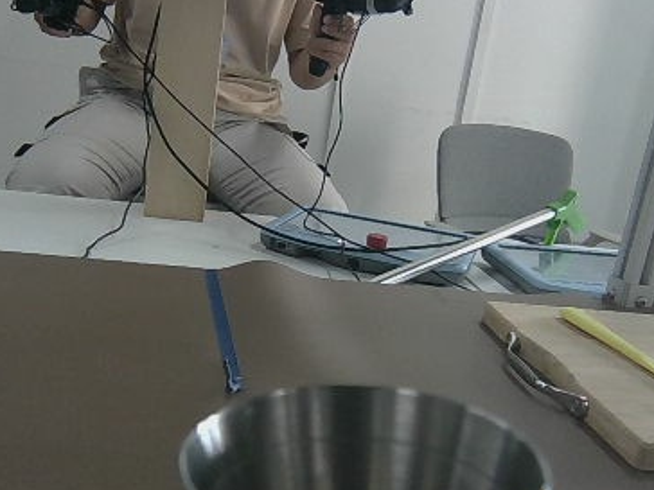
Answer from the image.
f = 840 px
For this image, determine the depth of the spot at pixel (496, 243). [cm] Around 131.4 centimetres.
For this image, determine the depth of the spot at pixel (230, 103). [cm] Around 169.8 centimetres.
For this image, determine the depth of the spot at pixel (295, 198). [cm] Around 151.3 centimetres.
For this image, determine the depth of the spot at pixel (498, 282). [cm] Around 120.9 centimetres.
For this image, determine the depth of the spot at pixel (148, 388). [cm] Around 46.3 centimetres.
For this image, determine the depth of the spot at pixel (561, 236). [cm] Around 153.1 centimetres.
